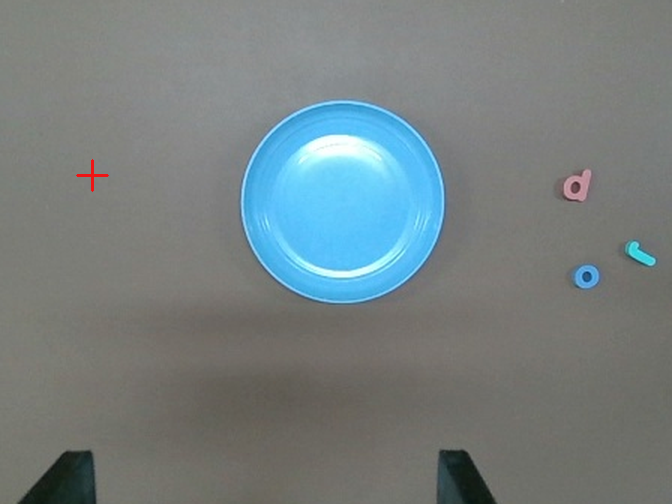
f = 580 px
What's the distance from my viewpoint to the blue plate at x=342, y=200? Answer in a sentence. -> The blue plate at x=342, y=200 is at a depth of 23.0 inches.
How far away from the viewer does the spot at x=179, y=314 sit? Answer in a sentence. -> The estimated depth of the spot at x=179, y=314 from the camera is 23.5 inches.
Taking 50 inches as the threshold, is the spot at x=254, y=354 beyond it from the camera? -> no
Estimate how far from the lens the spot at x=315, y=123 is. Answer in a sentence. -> From the viewpoint of this photo, the spot at x=315, y=123 is 22.3 inches away.
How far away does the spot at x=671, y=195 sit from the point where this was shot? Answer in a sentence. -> The spot at x=671, y=195 is at a depth of 23.9 inches.
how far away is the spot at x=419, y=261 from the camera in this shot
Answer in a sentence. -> The spot at x=419, y=261 appears at a camera distance of 22.7 inches.
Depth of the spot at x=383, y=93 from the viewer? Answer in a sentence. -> The estimated depth of the spot at x=383, y=93 from the camera is 22.8 inches.
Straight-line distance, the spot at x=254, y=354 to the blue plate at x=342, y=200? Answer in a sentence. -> A straight line from the spot at x=254, y=354 to the blue plate at x=342, y=200 would be 7.3 inches long.
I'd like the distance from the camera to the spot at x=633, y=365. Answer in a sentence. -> The range from the camera to the spot at x=633, y=365 is 24.8 inches.
